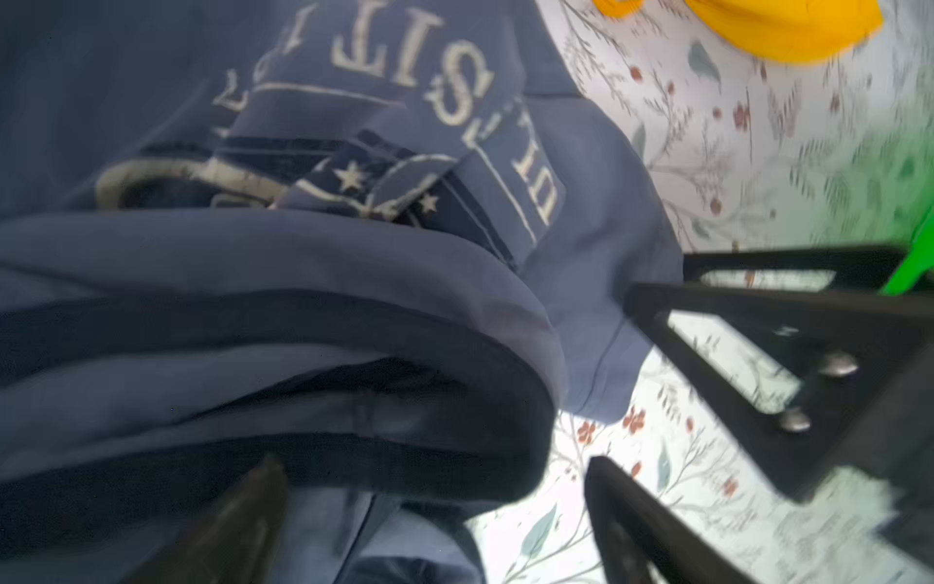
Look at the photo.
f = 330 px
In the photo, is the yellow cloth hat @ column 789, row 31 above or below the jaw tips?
above
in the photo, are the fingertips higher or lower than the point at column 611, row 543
higher
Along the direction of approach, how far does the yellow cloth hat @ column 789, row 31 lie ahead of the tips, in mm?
194 millimetres
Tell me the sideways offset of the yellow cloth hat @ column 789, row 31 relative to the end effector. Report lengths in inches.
right: 9.0 inches
